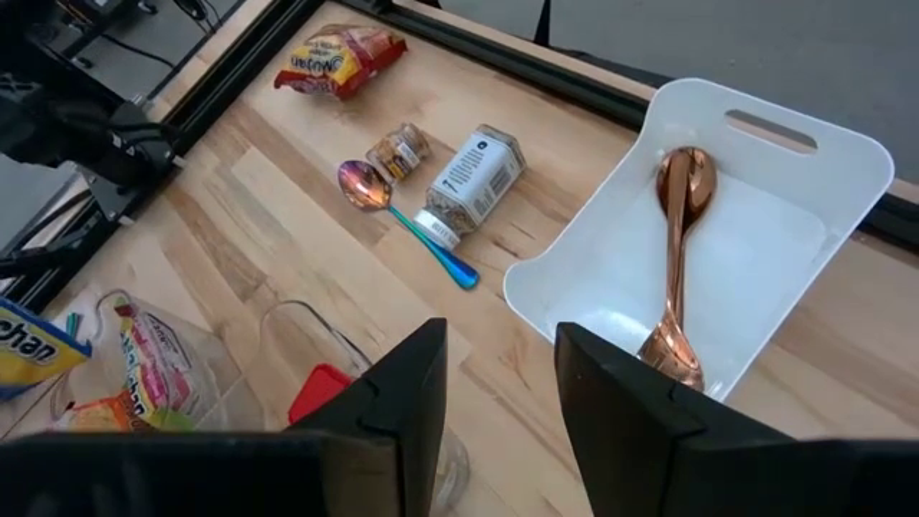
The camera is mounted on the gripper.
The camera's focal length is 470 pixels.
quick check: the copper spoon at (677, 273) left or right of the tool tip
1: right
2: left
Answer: 1
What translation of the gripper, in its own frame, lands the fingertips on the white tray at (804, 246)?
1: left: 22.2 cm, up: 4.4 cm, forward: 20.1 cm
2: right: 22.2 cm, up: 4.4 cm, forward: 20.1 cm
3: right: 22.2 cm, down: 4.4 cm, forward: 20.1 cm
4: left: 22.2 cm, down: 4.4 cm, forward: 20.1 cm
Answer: 3
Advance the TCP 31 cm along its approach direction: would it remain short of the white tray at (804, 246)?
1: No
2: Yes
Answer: 1
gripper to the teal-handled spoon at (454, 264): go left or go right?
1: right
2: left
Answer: 2
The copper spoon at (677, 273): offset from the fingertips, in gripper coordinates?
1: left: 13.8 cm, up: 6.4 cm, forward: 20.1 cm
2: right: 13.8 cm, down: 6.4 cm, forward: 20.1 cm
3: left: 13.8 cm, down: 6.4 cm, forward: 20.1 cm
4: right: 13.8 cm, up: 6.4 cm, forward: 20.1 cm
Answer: 2
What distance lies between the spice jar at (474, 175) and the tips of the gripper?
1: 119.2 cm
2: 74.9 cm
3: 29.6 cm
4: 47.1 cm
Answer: 3
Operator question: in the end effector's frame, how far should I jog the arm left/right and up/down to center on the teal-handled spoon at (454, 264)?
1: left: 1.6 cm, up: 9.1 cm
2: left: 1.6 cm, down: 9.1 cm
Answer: 2
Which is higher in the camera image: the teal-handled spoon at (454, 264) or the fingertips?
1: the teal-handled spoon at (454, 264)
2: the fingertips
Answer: 1
